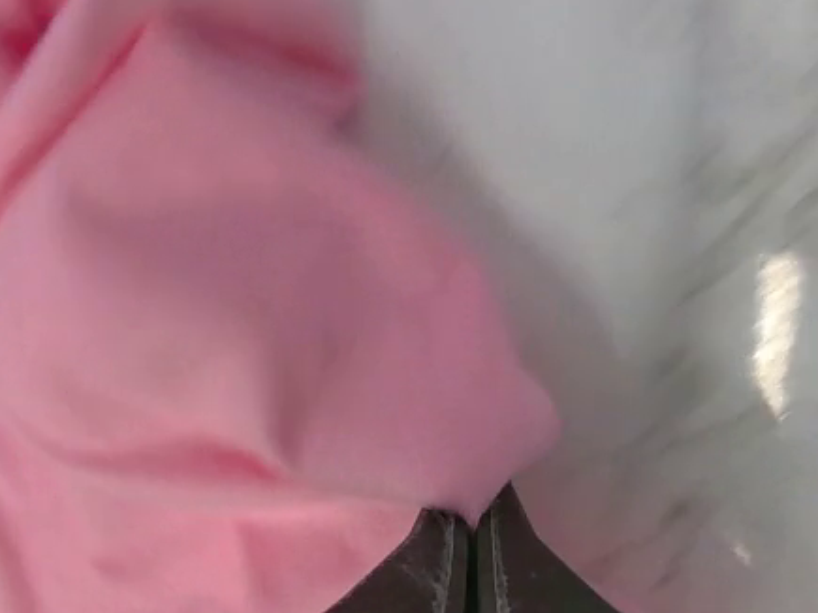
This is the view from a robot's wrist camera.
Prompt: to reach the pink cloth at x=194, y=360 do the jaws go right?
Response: nope

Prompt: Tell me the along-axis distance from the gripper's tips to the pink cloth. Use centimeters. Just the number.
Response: 1.9

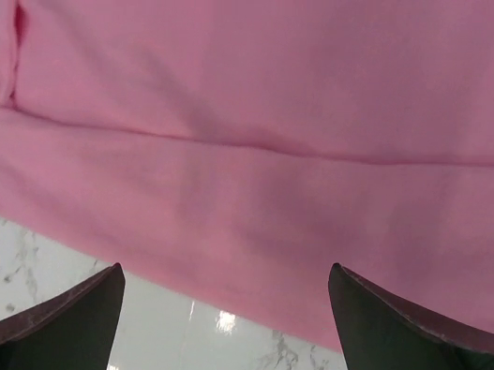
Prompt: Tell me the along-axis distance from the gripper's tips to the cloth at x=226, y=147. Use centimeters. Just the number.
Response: 10.0

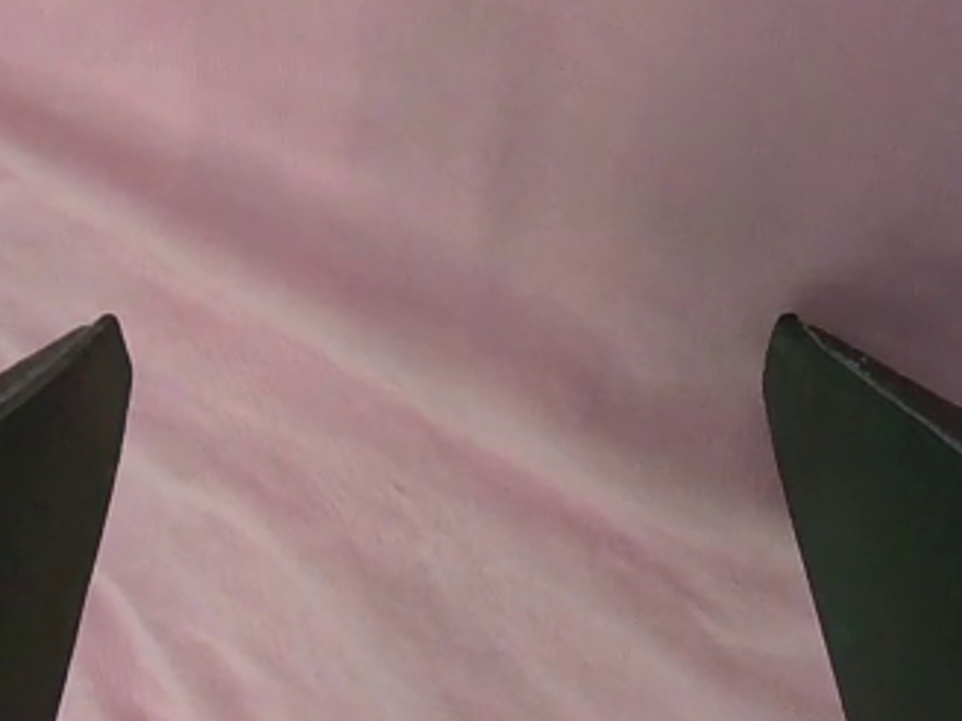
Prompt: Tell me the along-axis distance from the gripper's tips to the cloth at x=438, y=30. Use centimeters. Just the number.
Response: 5.8

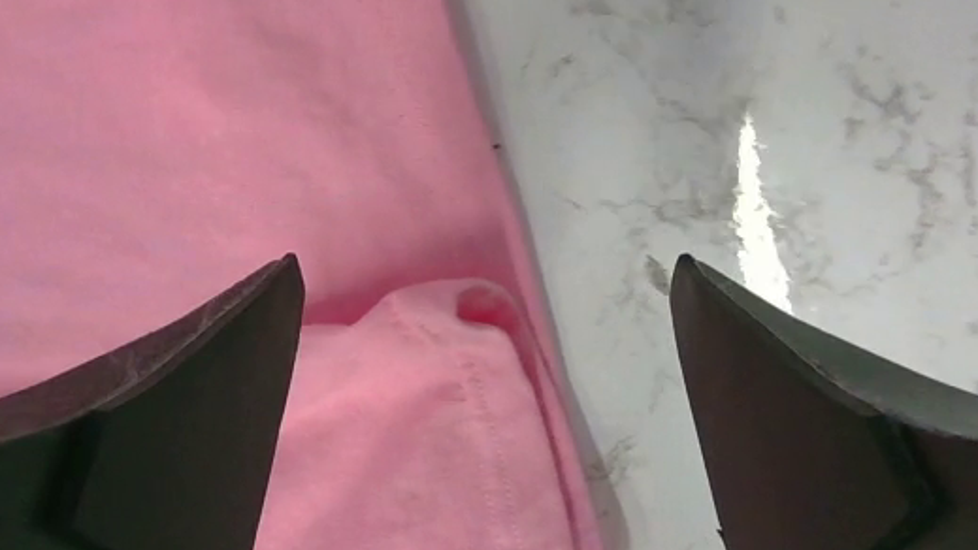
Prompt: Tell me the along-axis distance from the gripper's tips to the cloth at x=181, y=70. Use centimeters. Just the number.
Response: 7.9

